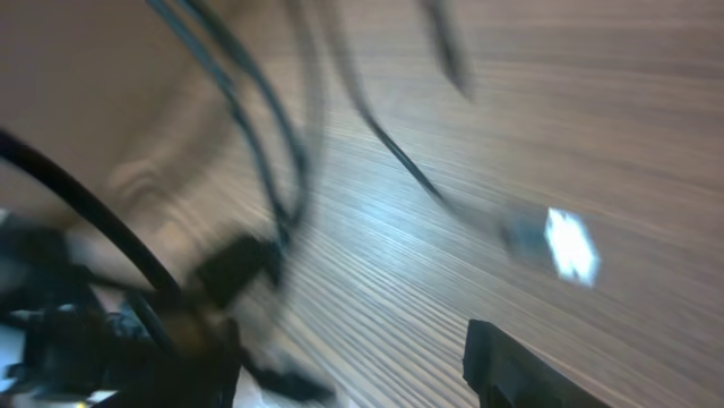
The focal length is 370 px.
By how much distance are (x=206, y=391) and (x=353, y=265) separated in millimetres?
334

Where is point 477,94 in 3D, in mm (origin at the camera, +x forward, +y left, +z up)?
(424, -139, 126)

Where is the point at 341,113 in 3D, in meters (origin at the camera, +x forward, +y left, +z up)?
(0.528, 0.025, 0.128)

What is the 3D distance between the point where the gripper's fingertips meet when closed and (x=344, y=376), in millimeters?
294

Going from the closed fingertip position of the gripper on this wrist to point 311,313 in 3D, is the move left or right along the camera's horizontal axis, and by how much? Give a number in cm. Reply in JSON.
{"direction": "left", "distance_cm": 5.1}

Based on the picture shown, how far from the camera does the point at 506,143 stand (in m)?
0.379

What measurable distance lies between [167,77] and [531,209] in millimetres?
861

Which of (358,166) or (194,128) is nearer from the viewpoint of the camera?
(358,166)

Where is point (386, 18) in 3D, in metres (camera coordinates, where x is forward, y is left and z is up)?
(0.579, -0.045, 0.292)

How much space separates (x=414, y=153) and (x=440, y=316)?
189 mm

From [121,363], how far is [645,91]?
1.999 ft

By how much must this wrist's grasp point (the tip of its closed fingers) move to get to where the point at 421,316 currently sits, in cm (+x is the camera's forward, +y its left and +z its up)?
(24.9, -6.0, -7.2)

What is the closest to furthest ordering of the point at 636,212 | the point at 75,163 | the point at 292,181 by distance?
the point at 636,212, the point at 292,181, the point at 75,163

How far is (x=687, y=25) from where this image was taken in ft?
1.116

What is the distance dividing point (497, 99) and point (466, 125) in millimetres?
44

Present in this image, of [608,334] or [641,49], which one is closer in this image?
[608,334]

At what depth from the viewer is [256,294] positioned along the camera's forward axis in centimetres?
45.9

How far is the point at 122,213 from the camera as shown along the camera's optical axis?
73.0 centimetres

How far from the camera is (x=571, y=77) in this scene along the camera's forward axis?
1.229ft

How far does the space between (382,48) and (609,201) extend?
378mm

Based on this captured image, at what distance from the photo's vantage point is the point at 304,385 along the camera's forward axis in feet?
1.221

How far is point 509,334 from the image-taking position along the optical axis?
0.301 meters

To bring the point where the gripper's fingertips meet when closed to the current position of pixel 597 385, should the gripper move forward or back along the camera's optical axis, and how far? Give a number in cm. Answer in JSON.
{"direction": "forward", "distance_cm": 16.5}

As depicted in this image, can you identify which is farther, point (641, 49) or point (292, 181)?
point (292, 181)

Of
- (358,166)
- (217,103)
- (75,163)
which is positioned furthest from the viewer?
(75,163)

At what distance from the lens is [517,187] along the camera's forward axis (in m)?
0.352

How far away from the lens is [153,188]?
710 millimetres
